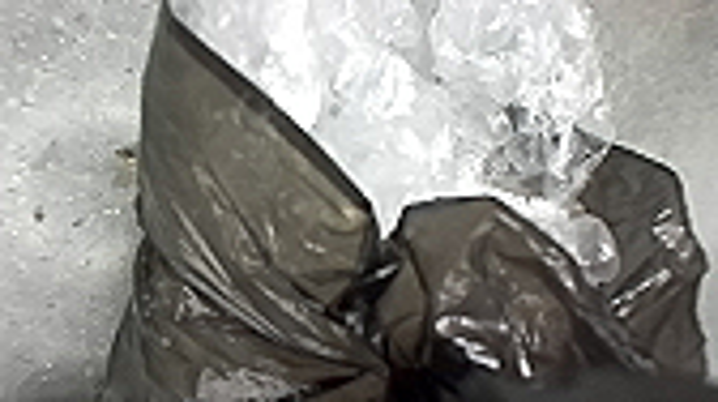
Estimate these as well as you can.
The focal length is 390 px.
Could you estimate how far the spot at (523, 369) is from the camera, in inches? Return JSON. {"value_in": 4.5}
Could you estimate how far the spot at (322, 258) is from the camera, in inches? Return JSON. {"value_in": 4.6}
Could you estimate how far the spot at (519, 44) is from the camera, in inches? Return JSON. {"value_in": 6.8}
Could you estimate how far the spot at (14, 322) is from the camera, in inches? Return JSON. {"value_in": 12.0}
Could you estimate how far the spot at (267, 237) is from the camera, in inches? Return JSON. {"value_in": 4.6}
